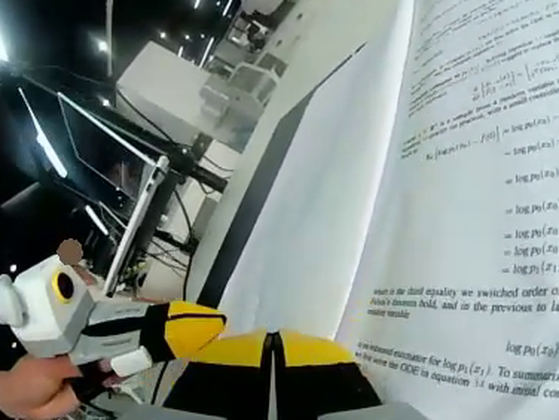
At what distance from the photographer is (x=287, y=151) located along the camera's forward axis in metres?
0.338

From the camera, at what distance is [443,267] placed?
84 mm

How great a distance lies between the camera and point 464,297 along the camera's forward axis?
0.072 meters

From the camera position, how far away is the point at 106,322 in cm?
22.6

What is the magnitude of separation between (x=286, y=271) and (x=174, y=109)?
4412mm

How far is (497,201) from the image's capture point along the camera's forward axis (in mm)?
75

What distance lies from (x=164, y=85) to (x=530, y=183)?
187.44 inches

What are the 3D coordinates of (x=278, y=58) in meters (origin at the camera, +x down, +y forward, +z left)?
(-1.448, 2.777, -0.003)

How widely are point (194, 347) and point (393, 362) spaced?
0.180 meters

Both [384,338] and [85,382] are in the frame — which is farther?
[85,382]

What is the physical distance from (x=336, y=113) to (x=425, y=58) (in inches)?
4.19

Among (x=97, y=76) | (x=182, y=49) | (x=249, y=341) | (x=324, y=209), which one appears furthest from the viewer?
(x=182, y=49)

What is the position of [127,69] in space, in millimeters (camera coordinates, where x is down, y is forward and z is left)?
(-2138, 4047, 2318)

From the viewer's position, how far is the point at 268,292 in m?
0.194

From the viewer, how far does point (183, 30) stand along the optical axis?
4336mm

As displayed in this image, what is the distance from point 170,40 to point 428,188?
5349 mm

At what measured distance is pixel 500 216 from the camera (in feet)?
0.237

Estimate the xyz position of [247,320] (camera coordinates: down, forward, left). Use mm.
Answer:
(74, 200, 21)

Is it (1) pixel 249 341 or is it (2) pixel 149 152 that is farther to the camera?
(2) pixel 149 152

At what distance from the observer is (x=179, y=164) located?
0.602 metres

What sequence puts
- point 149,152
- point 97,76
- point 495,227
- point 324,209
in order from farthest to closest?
1. point 97,76
2. point 149,152
3. point 324,209
4. point 495,227

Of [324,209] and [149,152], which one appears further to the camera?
[149,152]

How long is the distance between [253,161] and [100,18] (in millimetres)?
3893
